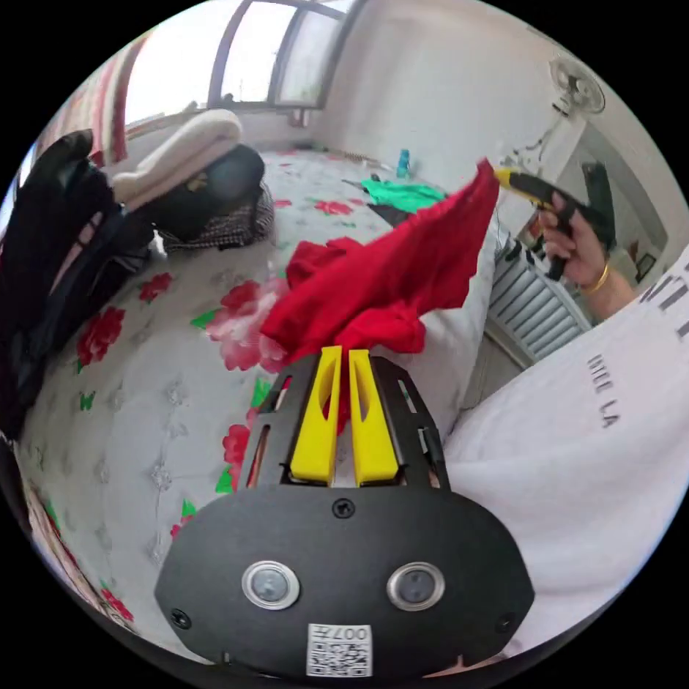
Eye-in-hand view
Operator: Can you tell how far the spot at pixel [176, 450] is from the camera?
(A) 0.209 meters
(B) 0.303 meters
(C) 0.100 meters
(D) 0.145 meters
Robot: A
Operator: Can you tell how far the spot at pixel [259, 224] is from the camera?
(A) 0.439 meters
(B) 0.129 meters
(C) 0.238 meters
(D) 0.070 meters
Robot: A
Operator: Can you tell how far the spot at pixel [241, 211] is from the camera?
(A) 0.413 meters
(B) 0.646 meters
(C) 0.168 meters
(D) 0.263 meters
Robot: A
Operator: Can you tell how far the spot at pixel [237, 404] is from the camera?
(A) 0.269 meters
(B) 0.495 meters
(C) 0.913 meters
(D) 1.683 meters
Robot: A
